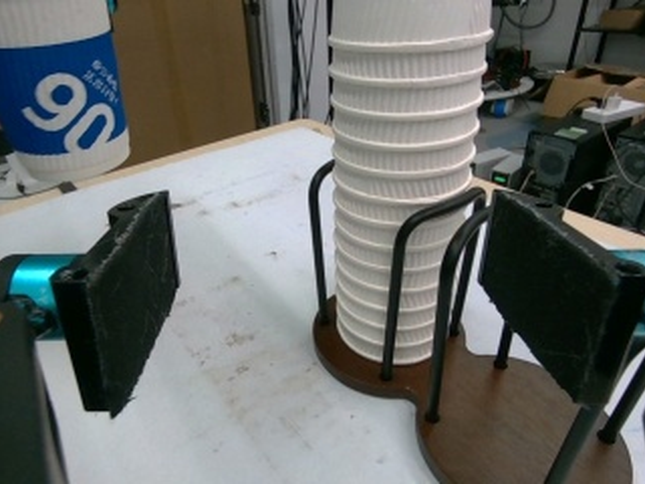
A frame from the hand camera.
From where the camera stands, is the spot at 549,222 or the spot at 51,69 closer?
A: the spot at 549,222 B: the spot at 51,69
A: the spot at 549,222
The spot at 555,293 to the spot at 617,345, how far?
1.5 centimetres.
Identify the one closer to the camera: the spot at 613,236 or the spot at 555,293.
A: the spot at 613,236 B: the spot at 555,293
B: the spot at 555,293
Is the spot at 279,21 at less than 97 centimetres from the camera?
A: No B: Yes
A: No
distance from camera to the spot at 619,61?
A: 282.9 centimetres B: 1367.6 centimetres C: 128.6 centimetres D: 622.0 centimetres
A: 282.9 centimetres
